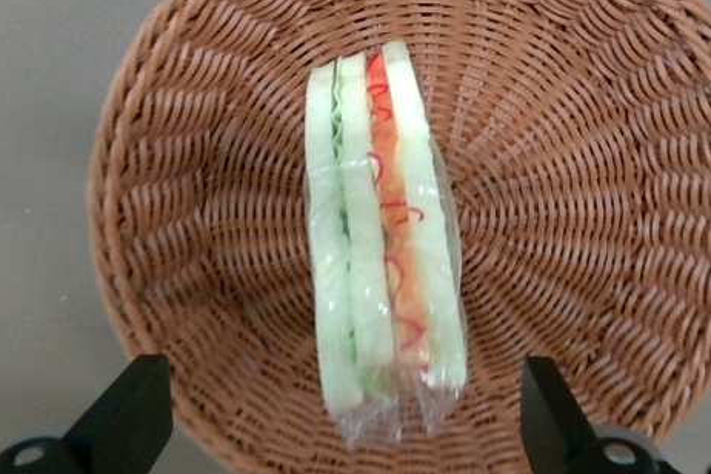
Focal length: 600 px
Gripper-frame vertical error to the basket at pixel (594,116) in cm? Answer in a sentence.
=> Offset is 5.9 centimeters up.
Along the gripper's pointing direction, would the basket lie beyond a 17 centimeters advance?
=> no
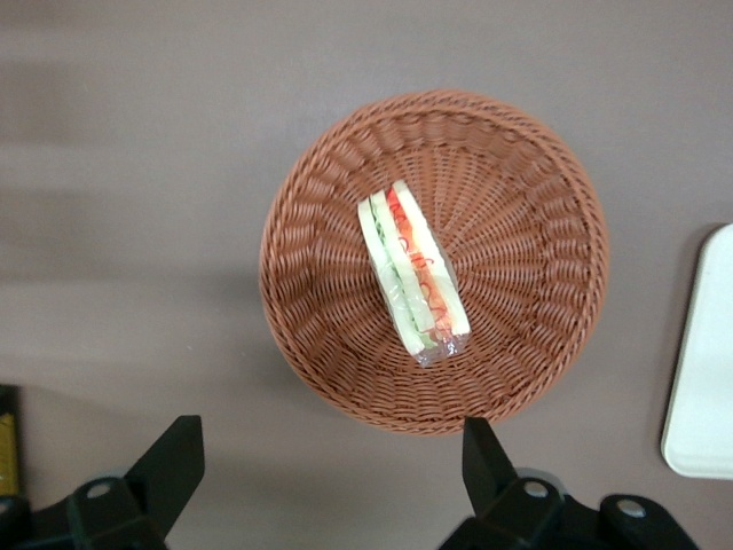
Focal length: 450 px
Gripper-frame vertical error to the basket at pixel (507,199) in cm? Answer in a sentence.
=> Offset is 8.5 centimeters up.
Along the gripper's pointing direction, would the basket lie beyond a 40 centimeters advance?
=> no
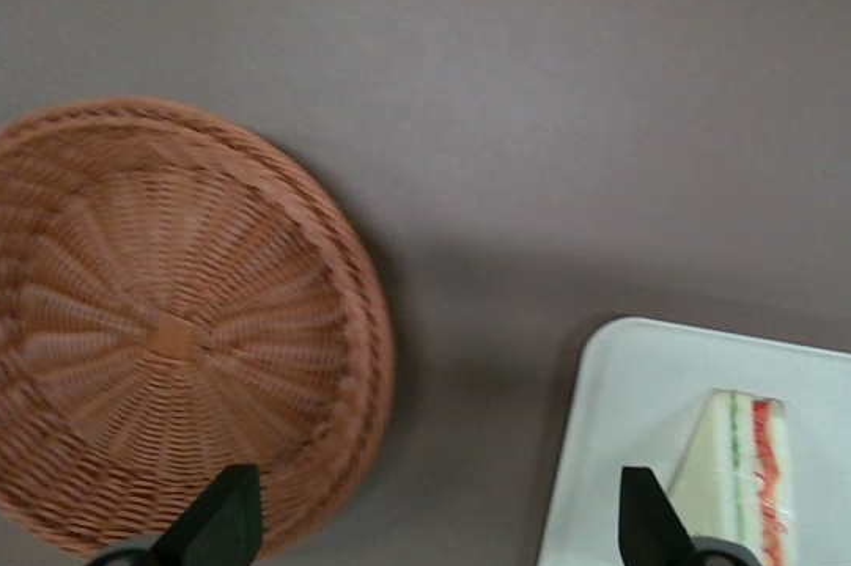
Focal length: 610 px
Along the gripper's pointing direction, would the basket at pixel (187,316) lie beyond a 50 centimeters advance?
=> no
